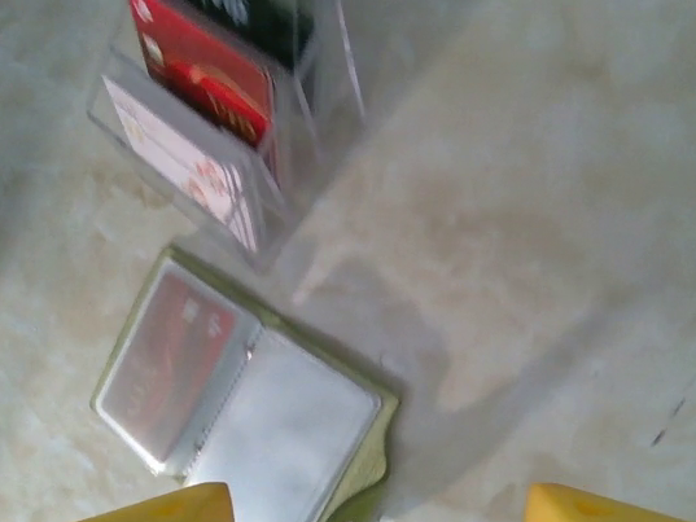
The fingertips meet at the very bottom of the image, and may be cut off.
the red credit card @ (189, 57) fingertip range: 20.1 cm
